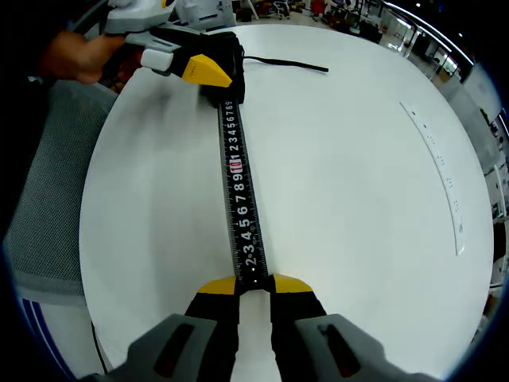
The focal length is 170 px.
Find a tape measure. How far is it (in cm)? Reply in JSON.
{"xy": [246, 243], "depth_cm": 11.4}
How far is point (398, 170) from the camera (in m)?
0.149
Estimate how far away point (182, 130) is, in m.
0.175
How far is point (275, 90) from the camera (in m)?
0.190
